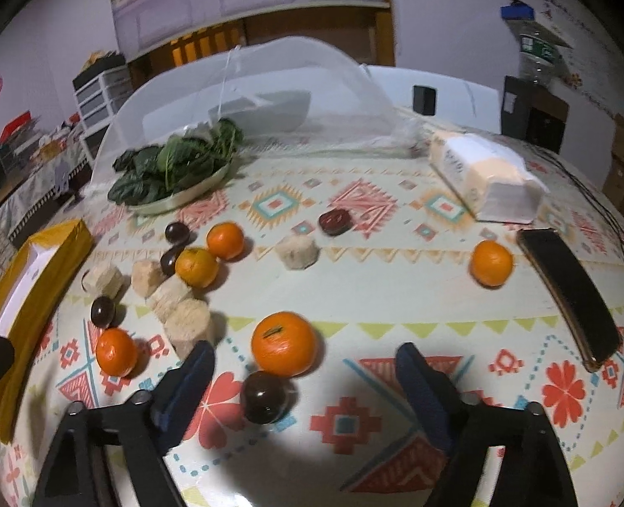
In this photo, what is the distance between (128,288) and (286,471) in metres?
0.206

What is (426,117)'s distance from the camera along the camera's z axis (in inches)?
17.44

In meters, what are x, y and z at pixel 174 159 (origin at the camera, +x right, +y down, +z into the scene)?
(-0.161, -0.115, 0.261)

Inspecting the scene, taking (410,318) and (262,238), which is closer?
(410,318)

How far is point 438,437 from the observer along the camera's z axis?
0.058m

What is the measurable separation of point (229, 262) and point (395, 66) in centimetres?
135.3

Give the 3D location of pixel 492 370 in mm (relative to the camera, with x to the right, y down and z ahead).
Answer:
(114, 70, 120)

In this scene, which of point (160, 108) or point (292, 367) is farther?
point (160, 108)

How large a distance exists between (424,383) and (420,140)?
13.48 inches

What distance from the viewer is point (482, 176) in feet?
0.650

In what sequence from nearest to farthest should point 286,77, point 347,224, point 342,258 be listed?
point 342,258, point 347,224, point 286,77

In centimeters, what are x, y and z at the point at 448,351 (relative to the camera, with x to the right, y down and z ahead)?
(8.6, 5.9, 13.6)

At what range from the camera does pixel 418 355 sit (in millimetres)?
88

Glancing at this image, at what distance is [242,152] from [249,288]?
0.915ft

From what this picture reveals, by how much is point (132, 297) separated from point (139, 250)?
72mm

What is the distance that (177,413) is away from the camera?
0.062 meters

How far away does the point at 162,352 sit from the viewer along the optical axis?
5.88 inches

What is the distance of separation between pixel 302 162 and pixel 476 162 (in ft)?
0.741

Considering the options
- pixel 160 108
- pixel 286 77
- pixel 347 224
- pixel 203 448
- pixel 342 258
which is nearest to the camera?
pixel 203 448

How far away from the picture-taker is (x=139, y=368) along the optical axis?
5.47 inches

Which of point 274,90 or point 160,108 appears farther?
point 160,108

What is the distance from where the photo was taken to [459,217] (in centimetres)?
23.3

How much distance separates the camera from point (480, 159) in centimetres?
21.0
